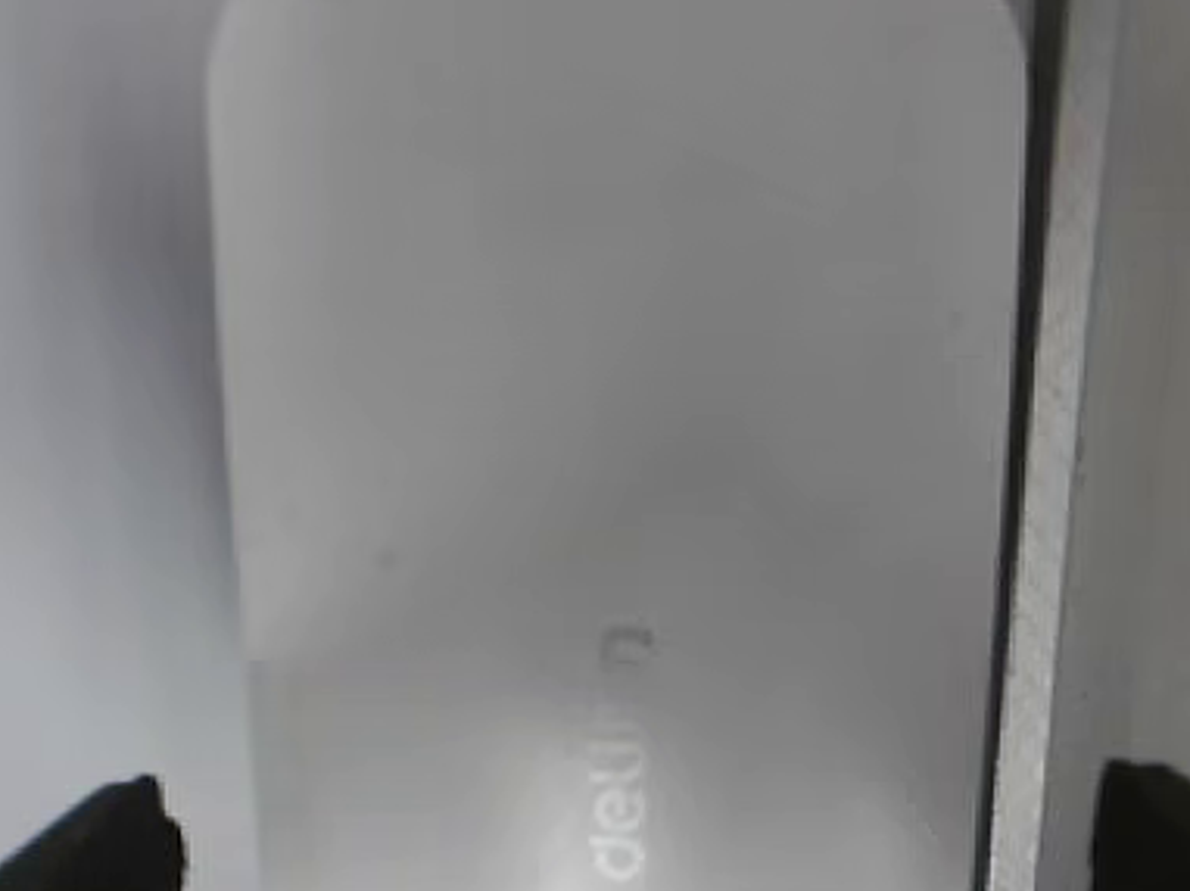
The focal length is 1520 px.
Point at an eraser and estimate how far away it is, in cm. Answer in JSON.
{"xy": [624, 487], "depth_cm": 12.5}
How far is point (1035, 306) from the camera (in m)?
0.16
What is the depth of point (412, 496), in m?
0.12
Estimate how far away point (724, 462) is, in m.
0.12
